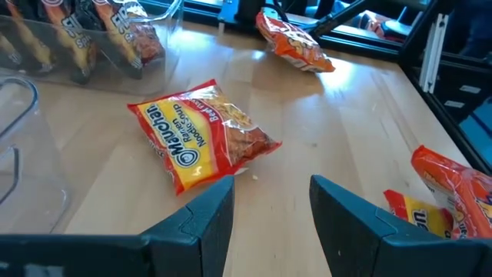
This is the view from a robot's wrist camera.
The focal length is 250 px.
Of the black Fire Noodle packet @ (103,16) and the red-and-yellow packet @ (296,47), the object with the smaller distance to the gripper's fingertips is the black Fire Noodle packet.
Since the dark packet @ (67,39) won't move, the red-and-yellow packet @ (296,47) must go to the left in the image to meet it.
